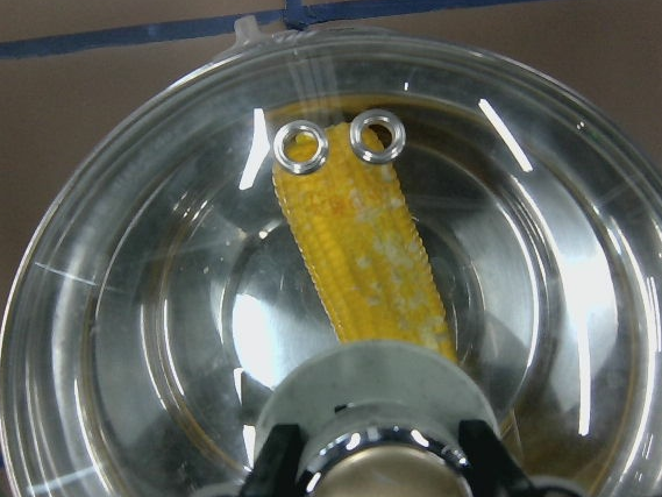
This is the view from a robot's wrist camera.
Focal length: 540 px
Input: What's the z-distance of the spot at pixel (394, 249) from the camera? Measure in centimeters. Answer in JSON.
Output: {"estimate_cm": 22.4}
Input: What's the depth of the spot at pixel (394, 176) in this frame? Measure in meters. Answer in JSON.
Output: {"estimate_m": 0.224}
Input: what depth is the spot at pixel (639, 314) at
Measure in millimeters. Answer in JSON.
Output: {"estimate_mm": 204}
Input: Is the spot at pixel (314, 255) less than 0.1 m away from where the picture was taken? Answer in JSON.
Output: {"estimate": false}
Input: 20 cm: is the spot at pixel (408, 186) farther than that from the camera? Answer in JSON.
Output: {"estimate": true}
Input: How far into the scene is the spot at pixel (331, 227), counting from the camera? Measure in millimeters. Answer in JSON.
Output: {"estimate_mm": 222}
